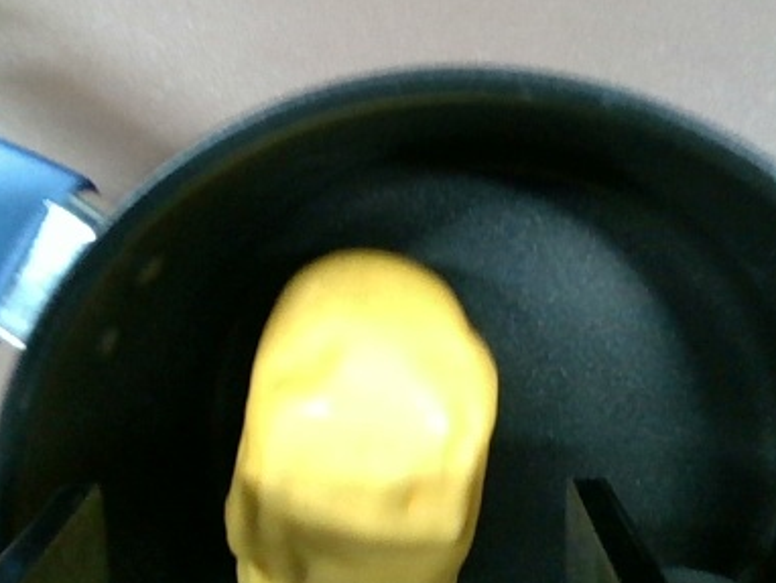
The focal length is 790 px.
Prompt: Given the gripper's current pointing direction, how far ahead of the fingertips is the pot @ (705, 344) in centimetres?
Response: ~3.3 centimetres

Prompt: Please say whether the pot @ (705, 344) lies to the right of the robot's hand. (yes/no)
Response: Yes

